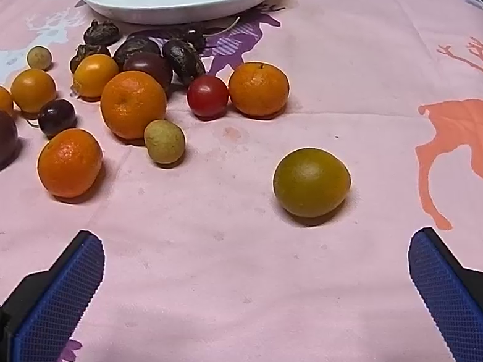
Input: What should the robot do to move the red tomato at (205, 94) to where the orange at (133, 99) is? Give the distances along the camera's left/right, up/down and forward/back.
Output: Left by 1.7 in, down by 0.2 in and back by 1.2 in.
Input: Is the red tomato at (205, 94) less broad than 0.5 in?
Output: No.
